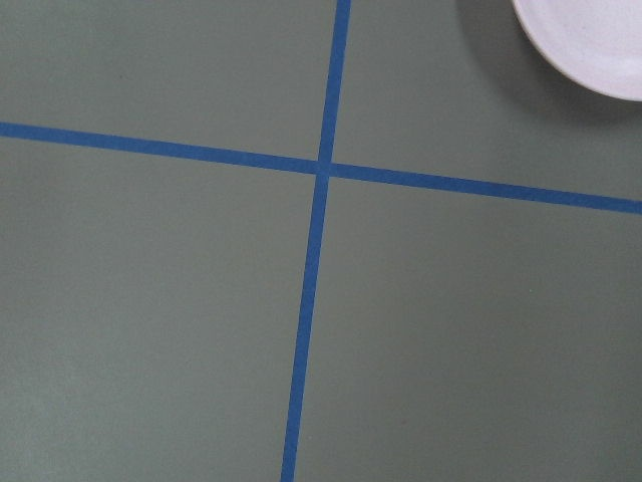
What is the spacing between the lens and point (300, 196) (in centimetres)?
34.3

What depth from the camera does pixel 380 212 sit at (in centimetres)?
34.5

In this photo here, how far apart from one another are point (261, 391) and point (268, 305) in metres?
0.066

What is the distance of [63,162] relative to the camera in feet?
1.106

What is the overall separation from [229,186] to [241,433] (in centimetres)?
18.8

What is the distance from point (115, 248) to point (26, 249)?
0.066 m

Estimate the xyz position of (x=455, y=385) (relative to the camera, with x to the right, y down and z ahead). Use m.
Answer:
(0.103, 0.109, 0.357)

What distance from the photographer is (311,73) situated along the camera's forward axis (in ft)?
1.099

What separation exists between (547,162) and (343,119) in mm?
153

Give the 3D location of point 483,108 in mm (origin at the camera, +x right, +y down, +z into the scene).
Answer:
(118, -98, 339)

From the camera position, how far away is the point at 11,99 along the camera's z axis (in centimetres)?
33.3

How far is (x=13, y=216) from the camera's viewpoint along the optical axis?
0.340 m

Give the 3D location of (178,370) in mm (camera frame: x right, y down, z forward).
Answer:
(-108, 96, 351)

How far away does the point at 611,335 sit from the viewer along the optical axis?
0.356 m

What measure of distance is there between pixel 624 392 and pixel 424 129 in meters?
0.256

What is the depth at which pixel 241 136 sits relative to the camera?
1.109 feet

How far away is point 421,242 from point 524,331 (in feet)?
0.344

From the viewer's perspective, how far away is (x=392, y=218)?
34.5 cm

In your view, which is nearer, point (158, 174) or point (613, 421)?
point (158, 174)
